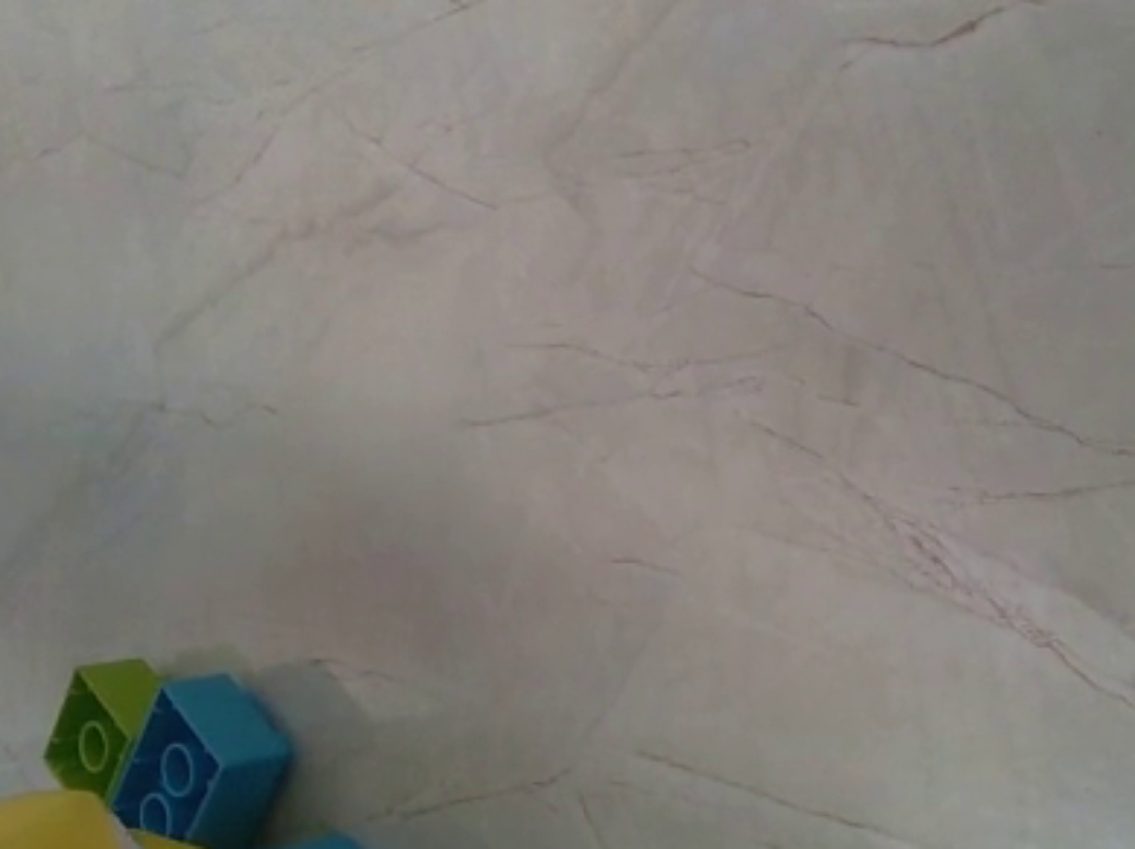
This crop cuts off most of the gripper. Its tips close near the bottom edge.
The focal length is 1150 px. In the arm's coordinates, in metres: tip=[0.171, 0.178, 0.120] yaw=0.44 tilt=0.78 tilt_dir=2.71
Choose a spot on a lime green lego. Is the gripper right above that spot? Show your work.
Lime green lego: pixel (103, 719)
Where the gripper would land: (1057, 688)
Error right in the image ≈ -0.245 m
Error up in the image ≈ -0.022 m
Image right, in the arm's axes = (cos(yaw), sin(yaw)) = (cos(0.44), sin(0.44)) = (0.905, 0.426)
Image up, in the arm's axes = (-sin(yaw), cos(yaw)) = (-0.426, 0.905)
Move = error right * image right + error up * image up = -0.245 * (0.905, 0.426) + (-0.022) * (-0.426, 0.905) = (-0.212, -0.124) m
Goal = tip + move = (0.171, 0.178) + (-0.212, -0.124) = (-0.041, 0.054) m
Distance to move = sqrt((-0.212)^2 + (-0.124)^2) = 0.246 m
Lined up (within 0.02 m)? 0.246 >= 0.02, so no
